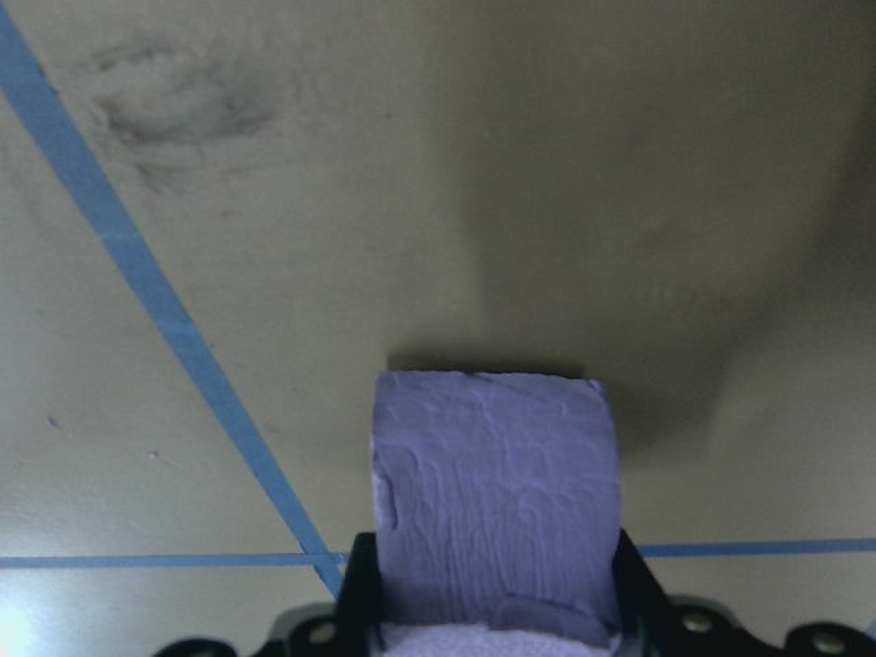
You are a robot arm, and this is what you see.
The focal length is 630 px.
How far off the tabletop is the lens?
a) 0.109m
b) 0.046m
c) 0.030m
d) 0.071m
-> a)
